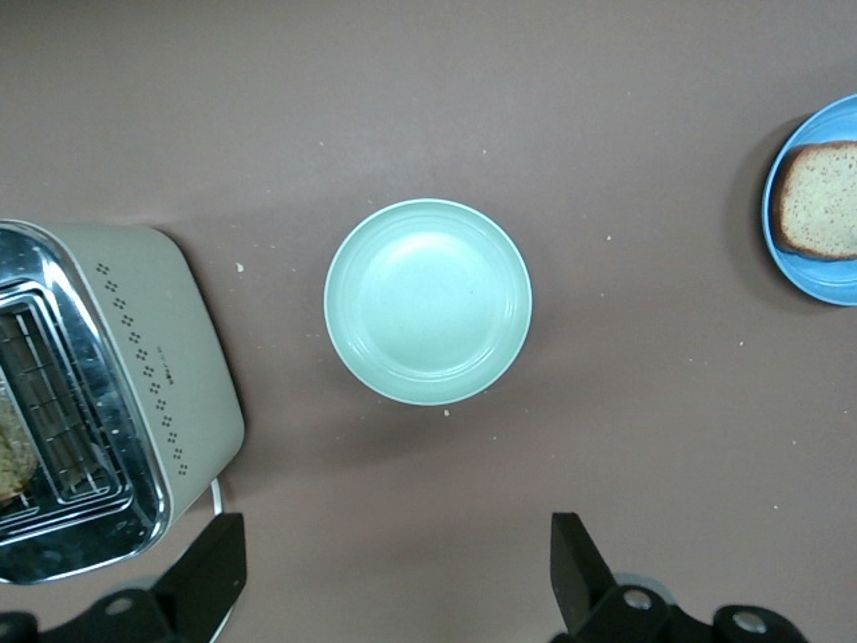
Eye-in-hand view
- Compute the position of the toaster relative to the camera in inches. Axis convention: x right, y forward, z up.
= (-8.3, 13.7, -2.0)
